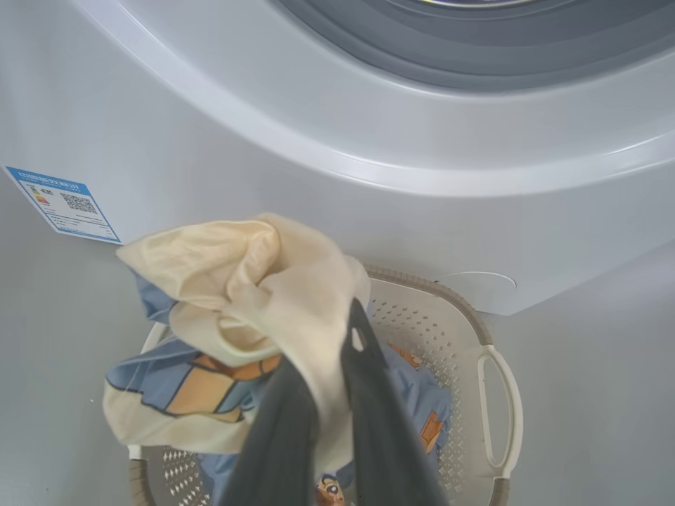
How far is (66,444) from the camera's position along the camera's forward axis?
1.080 feet

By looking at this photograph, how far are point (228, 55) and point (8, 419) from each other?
15.24 inches

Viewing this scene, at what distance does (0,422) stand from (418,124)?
453 millimetres

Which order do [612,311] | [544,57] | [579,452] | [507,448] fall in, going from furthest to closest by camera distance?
[612,311]
[579,452]
[507,448]
[544,57]

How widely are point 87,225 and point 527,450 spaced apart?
1.892 feet

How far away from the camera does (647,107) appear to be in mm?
211

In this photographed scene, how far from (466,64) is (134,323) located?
1.313 ft

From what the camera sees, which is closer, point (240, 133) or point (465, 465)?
point (240, 133)

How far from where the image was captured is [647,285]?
64.5 cm

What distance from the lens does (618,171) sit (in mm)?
244

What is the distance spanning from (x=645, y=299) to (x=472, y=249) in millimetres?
505

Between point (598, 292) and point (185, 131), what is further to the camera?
point (598, 292)

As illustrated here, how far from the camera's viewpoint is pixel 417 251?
14.61 inches

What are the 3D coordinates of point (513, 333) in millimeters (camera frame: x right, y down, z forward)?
(257, 118, 514)

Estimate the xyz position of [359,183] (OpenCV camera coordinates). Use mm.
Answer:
(17, -54, 277)

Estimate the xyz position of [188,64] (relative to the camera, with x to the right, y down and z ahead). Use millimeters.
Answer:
(-89, -112, 206)

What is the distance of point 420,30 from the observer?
201mm

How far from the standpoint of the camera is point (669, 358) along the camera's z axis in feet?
1.898

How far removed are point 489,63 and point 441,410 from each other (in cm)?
29.7

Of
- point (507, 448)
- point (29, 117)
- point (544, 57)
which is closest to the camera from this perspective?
point (544, 57)

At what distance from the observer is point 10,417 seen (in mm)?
325

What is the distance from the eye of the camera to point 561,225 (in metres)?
0.309

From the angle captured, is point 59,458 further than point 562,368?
No
